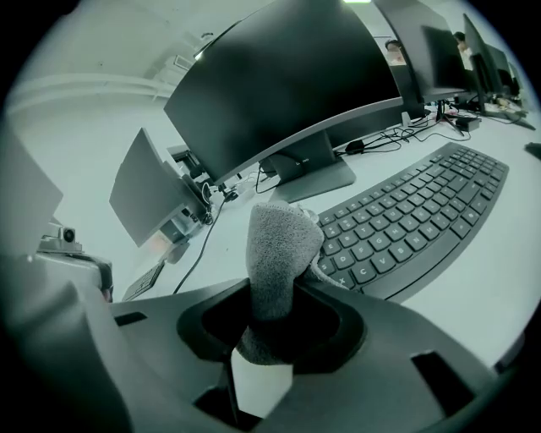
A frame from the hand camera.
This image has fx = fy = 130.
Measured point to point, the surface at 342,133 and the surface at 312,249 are 53.2 cm apart.
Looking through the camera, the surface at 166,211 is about 37.7 cm away.
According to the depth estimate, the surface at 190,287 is 22.1 cm from the camera.
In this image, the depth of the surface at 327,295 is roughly 6.3 cm.
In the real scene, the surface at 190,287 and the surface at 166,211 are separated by 30.4 cm, point to point.
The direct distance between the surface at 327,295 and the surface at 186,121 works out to 47.2 cm.
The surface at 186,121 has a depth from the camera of 27.7 cm.
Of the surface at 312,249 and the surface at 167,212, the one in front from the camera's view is the surface at 312,249.
